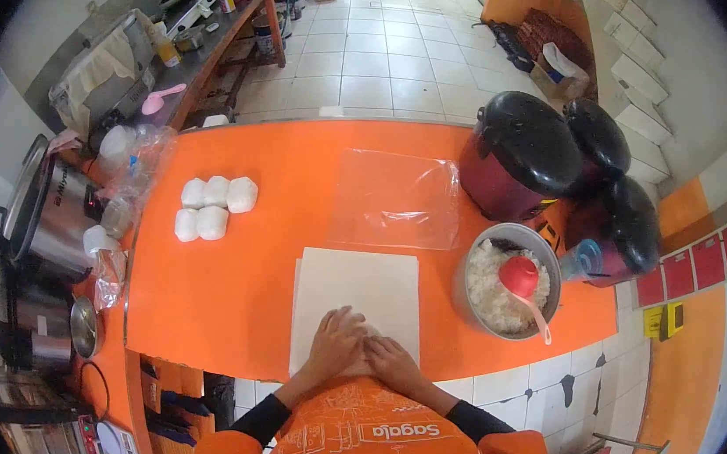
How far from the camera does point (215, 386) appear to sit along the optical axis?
103.7 cm

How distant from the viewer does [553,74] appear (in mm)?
1879

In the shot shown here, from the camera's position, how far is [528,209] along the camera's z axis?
0.511 m

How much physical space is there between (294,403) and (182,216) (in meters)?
0.479

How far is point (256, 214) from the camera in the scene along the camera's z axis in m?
0.604

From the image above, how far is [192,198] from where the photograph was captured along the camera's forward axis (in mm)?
568

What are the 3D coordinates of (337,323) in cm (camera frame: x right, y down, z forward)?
(-4.6, 17.3, 46.0)

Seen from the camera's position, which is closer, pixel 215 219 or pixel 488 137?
pixel 488 137

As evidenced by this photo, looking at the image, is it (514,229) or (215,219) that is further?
(215,219)

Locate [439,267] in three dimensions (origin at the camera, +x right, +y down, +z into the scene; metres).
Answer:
(0.170, 0.090, 0.580)

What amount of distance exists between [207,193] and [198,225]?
82mm

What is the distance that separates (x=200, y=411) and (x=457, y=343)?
125.8 cm

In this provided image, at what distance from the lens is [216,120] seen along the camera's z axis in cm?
71.3

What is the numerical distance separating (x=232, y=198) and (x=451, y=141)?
0.601 meters

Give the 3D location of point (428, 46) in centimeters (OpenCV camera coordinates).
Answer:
(63.2, -177.8, 215.6)

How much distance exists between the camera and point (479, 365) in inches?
20.47

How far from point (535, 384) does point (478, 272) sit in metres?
1.337

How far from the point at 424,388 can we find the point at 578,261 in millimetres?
437

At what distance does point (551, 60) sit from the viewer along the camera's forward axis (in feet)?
5.989

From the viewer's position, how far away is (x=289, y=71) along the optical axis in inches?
73.90
